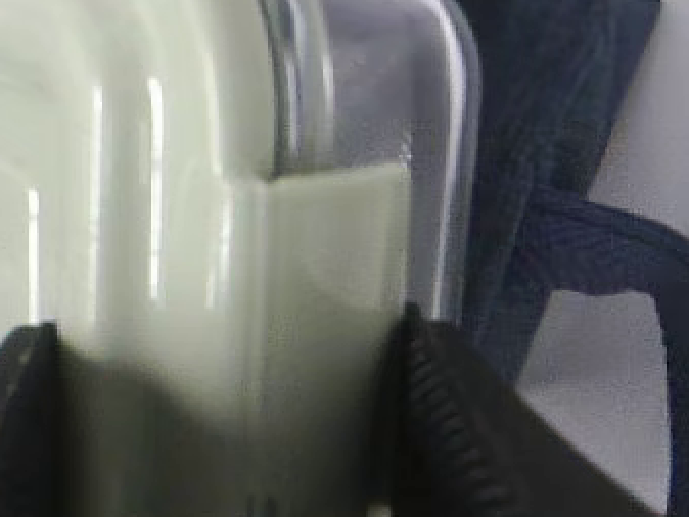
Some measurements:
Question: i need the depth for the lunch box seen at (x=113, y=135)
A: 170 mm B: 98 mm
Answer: B

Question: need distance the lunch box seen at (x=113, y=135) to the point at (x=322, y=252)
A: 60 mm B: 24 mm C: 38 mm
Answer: B

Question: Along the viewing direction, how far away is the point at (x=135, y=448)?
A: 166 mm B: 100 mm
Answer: B

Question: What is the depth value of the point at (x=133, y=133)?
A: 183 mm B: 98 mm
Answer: B

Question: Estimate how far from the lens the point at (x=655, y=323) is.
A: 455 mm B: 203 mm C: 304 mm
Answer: C

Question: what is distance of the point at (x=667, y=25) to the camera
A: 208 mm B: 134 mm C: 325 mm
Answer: C

